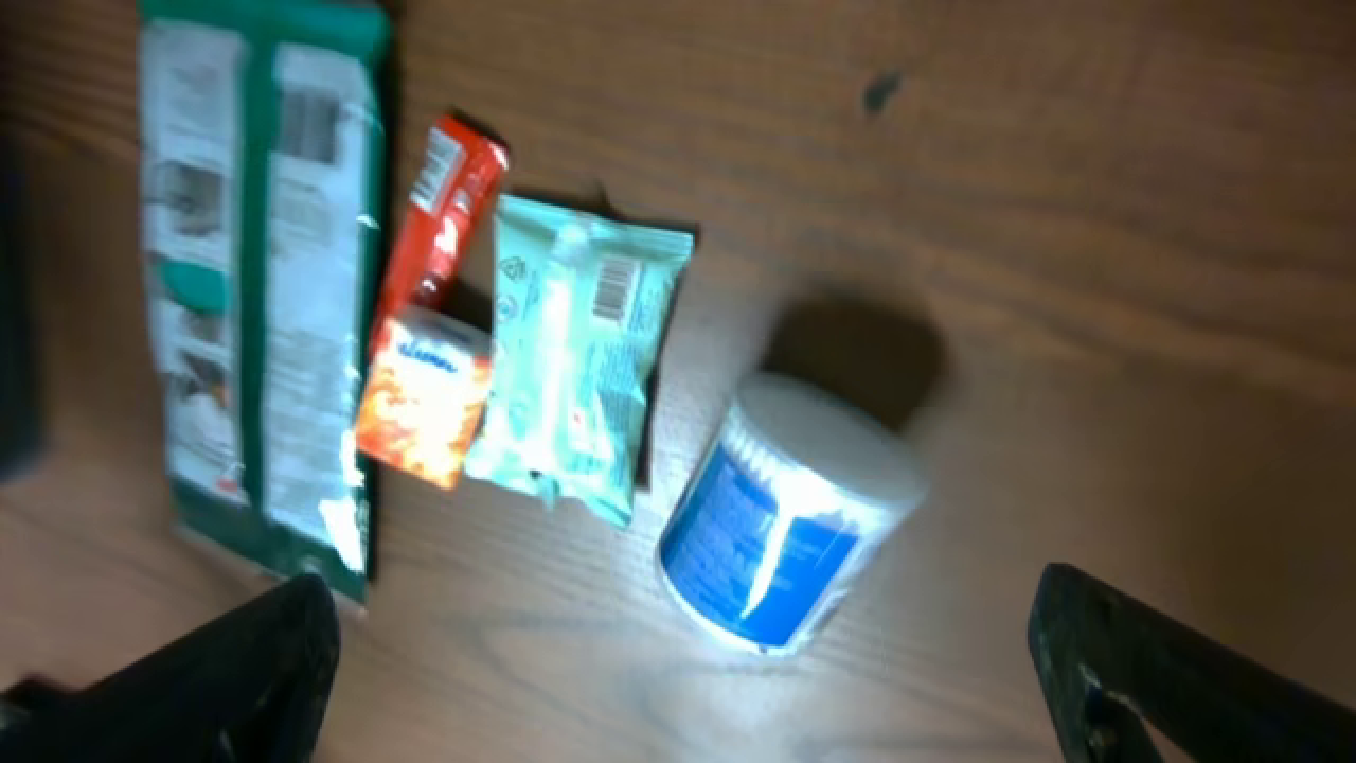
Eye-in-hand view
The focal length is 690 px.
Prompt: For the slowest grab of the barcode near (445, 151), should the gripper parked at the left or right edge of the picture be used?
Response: right

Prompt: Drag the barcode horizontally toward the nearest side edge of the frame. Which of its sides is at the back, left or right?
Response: right

